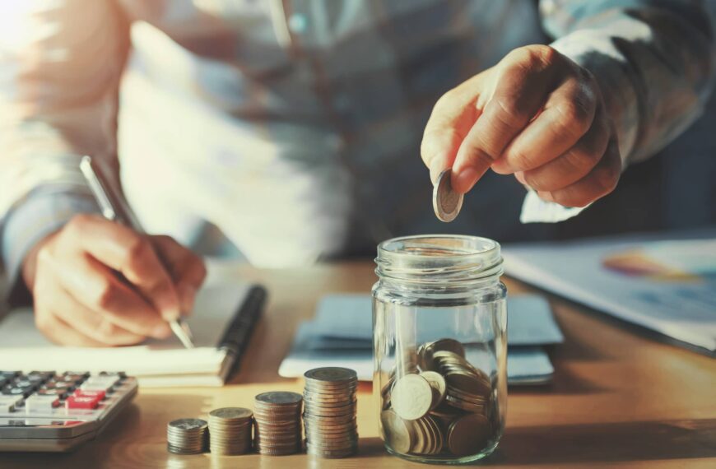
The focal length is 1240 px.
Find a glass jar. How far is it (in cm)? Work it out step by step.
Position in the image: (440, 347)
Edge pixels: (437, 235), (444, 462)
Apparent size = sqrt((444 - 437)^2 + (462 - 235)^2) = 227 px
Real size ≈ 11.1 cm
Depth = focal length * real size / apparent size = 1240 * 11.1 / 227 = 60.6 cm
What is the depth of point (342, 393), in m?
0.59
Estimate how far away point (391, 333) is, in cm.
62.0
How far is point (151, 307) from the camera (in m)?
0.75
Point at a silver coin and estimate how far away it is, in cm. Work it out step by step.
Position in the image: (446, 198)
Edge pixels: (443, 171), (448, 221)
Apparent size = sqrt((448 - 443)^2 + (221 - 171)^2) = 50 px
Real size ≈ 2.5 cm
Depth = focal length * real size / apparent size = 1240 * 2.5 / 50 = 62.0 cm
